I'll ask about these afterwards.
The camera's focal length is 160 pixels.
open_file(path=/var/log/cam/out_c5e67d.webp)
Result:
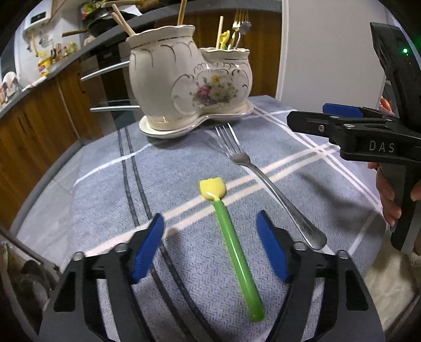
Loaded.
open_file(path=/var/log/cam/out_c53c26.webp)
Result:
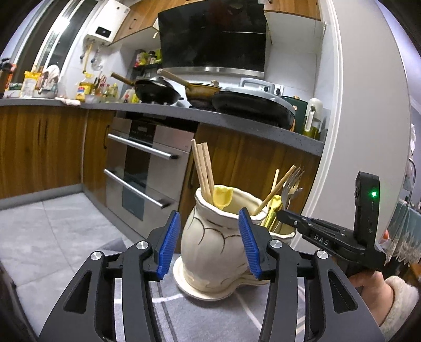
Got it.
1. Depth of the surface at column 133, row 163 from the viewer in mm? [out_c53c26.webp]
746 mm
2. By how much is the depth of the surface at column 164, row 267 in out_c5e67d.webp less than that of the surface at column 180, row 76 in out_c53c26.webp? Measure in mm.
1098 mm
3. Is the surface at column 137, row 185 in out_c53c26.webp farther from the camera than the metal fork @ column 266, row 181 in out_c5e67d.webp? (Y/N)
Y
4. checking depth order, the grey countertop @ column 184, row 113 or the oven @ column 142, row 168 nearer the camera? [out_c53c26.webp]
the grey countertop
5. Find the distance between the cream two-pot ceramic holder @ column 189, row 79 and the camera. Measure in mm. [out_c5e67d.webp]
161 mm
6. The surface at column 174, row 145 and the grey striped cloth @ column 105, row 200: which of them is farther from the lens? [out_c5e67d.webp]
the surface at column 174, row 145
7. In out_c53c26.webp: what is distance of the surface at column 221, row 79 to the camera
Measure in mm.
1072 mm
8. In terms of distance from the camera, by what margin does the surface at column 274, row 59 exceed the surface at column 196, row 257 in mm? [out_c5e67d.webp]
253 mm
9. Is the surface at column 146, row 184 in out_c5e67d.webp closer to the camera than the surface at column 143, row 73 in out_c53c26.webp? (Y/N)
Y
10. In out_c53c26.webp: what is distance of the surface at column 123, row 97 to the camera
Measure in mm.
1357 mm
